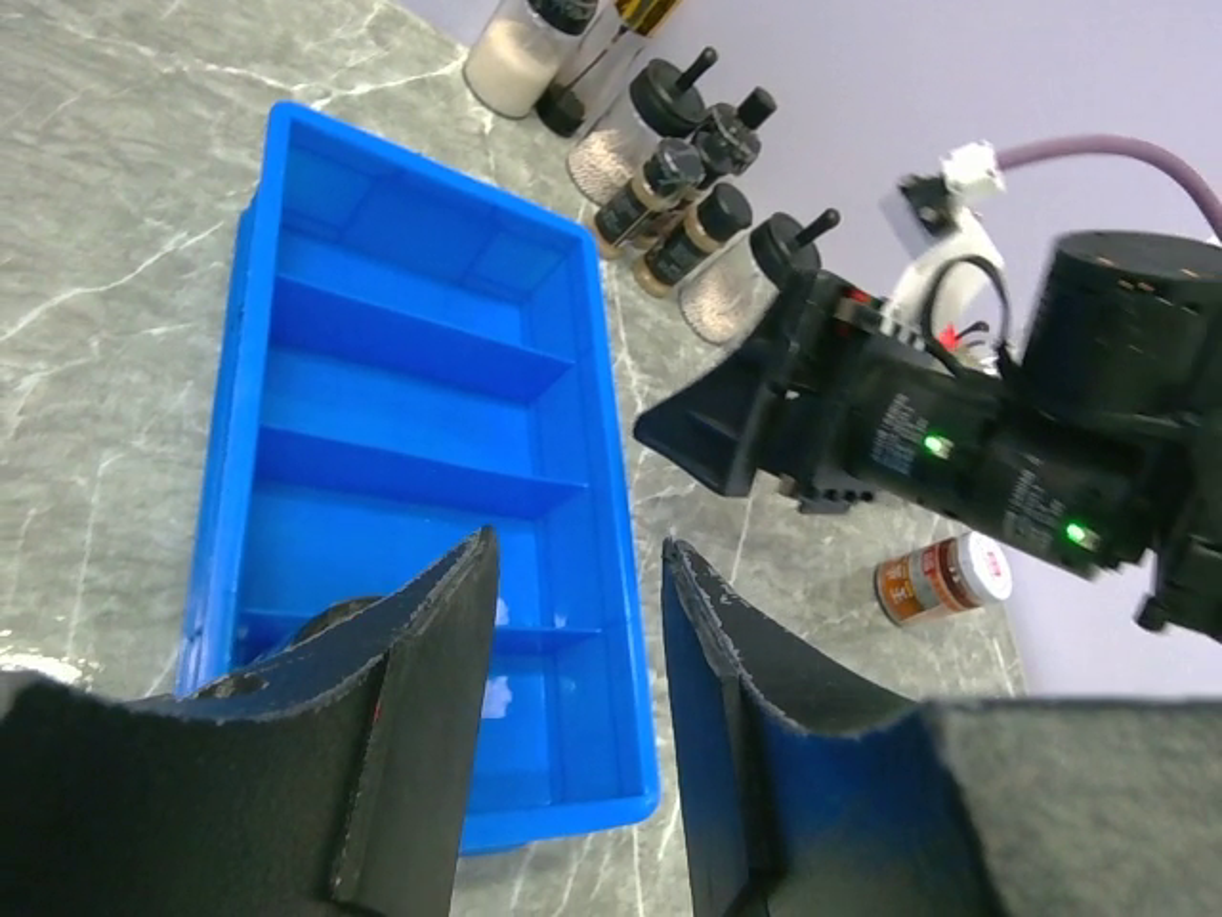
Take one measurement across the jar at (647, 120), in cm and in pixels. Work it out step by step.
Real span ≈ 15.2 cm
Edges: (579, 189), (715, 53)
Apparent span = √((715 − 579)² + (189 − 53)²) = 192 px
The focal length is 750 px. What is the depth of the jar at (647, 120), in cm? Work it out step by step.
Depth = focal length × real span / apparent span = 750 × 15.2 / 192 = 59.4 cm
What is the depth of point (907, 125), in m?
0.694
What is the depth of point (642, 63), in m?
0.619
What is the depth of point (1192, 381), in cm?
23.5
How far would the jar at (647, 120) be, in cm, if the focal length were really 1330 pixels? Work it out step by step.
Depth = focal length × real span / apparent span = 1330 × 15.2 / 192 = 105.3 cm
